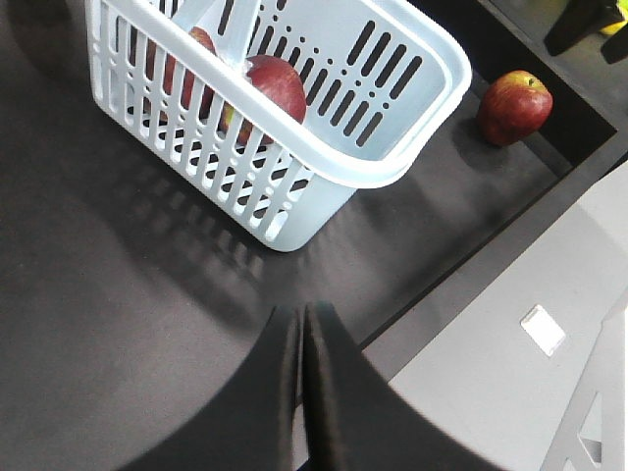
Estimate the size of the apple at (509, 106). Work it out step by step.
Actual size ≈ 7.1 cm
Endpoints: (489, 86), (534, 131)
Size in the image = √((534 - 489)² + (131 - 86)²) = 64 px
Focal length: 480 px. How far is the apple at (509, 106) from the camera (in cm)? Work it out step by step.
Depth = focal length · actual size / size in the image = 480 · 7.1 / 64 = 53.2 cm
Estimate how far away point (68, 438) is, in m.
0.279
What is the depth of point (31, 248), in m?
0.330
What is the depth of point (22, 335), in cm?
30.0
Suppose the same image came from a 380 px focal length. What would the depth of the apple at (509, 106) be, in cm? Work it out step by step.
Depth = focal length · actual size / size in the image = 380 · 7.1 / 64 = 42.2 cm
